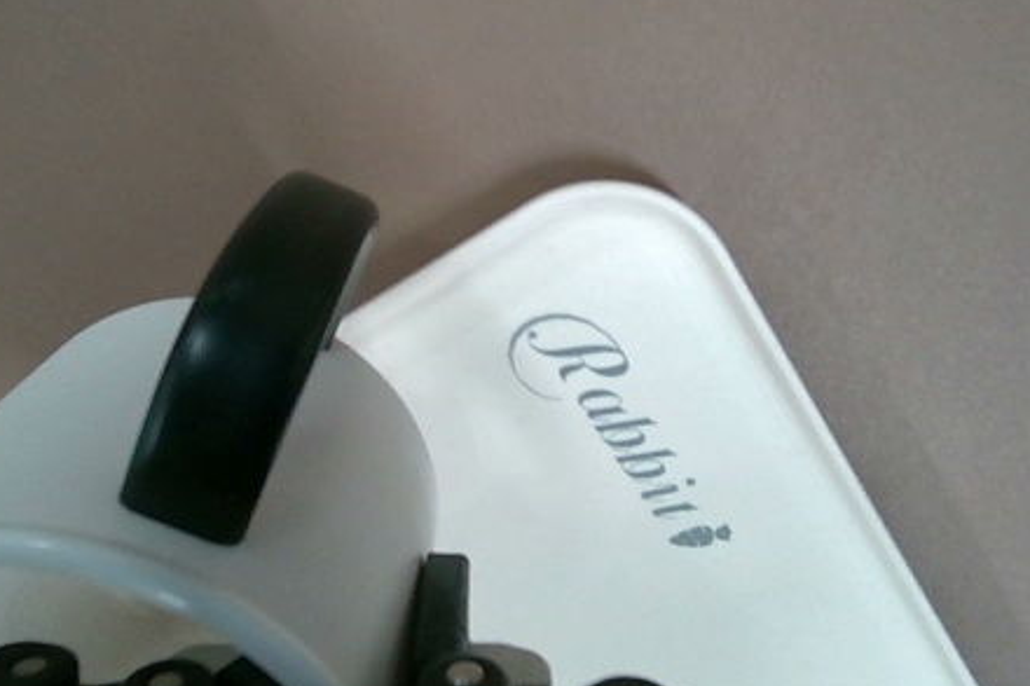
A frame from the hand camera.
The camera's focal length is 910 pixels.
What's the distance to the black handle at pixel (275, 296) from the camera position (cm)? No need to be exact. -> 11 centimeters
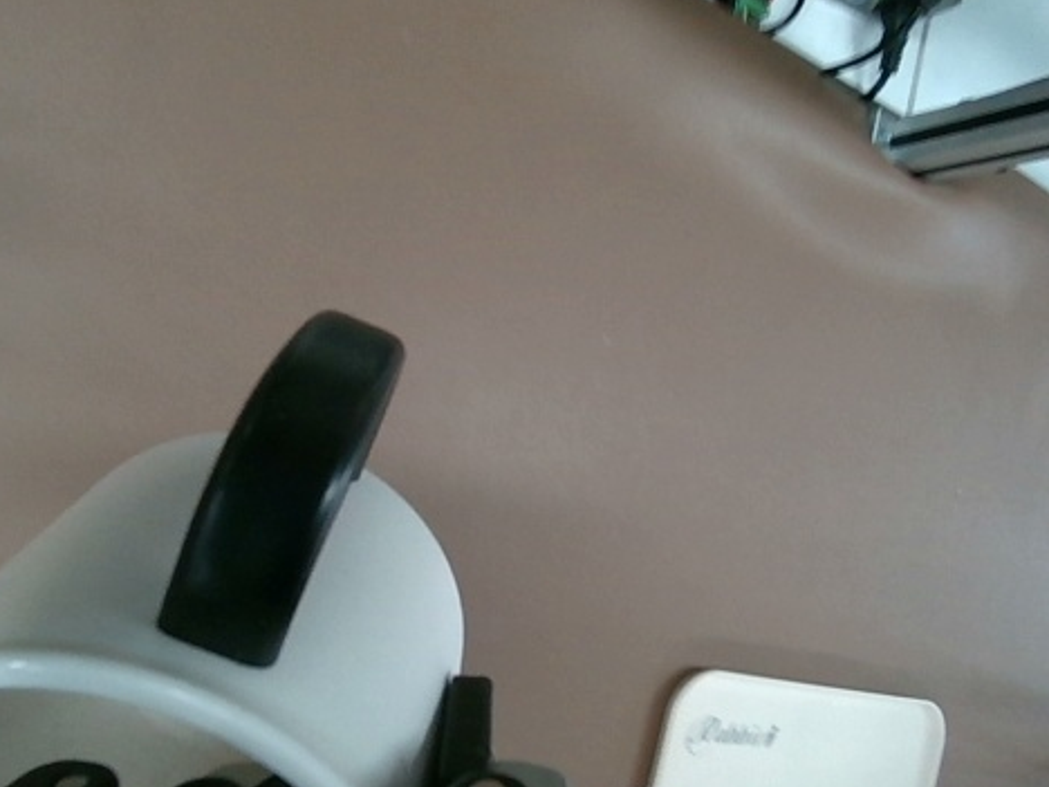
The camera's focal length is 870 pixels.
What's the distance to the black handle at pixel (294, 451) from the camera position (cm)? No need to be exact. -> 11 centimeters
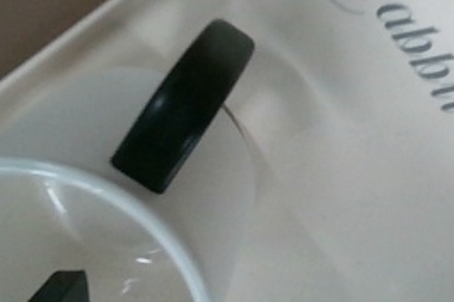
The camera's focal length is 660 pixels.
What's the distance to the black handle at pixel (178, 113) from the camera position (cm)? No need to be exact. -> 16 centimeters
